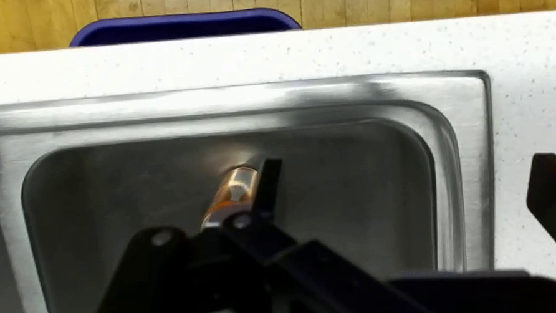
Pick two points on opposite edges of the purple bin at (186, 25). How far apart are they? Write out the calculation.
Actual size: about 33.0 cm
Edge pixels: (75, 34), (291, 17)
Size in the image = sqrt((291 - 75)^2 + (34 - 17)^2) = 217 px
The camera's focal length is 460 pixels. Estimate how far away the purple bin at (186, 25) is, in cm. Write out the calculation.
Depth = focal length * actual size / size in the image = 460 * 33.0 / 217 = 70.0 cm
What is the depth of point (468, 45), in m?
0.380
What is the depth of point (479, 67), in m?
0.386
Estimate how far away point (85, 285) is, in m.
0.449
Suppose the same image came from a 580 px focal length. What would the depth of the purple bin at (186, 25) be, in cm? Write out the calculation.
Depth = focal length * actual size / size in the image = 580 * 33.0 / 217 = 88.2 cm
